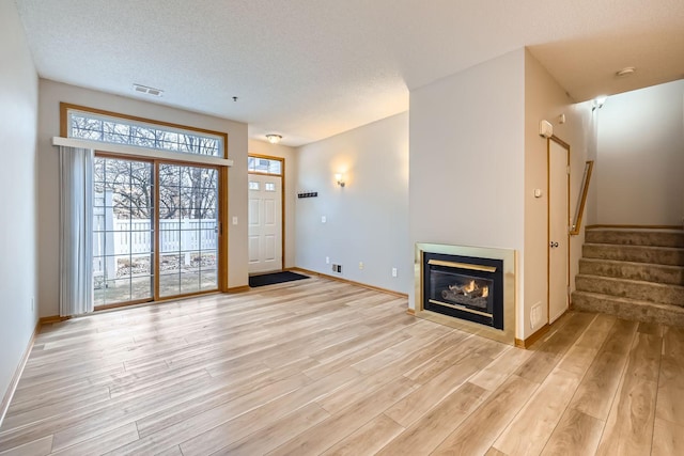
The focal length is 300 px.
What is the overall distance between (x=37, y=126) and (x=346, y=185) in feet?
13.6

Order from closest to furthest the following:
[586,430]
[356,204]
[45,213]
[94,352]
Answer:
[586,430]
[94,352]
[45,213]
[356,204]

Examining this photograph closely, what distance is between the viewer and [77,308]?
3.64 meters

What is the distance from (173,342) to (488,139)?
3.70m

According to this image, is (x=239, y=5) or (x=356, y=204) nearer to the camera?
(x=239, y=5)

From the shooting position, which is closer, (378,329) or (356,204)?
(378,329)

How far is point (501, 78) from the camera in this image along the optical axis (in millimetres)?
2930

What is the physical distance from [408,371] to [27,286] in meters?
3.50

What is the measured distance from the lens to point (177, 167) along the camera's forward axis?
14.9 ft

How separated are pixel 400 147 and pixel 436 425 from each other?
374cm

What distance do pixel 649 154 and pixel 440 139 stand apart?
417 cm

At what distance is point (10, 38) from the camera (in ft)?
7.09

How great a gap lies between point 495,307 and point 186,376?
111 inches

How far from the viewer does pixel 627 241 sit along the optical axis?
4.40 meters

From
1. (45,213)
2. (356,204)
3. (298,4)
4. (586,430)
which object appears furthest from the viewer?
(356,204)

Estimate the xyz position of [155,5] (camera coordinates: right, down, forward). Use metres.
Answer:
(-1.39, -1.66, 2.27)

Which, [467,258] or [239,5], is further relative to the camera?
[467,258]

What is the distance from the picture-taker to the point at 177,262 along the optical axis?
4574 mm

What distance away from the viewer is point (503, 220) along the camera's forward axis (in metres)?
2.95

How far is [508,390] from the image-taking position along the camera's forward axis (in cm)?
214

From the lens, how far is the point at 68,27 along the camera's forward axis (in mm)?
2545

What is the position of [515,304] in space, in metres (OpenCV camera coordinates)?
(1.66, 0.73, 2.90)

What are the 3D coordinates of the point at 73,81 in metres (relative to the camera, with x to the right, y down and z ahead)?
(-3.17, -1.73, 3.58)
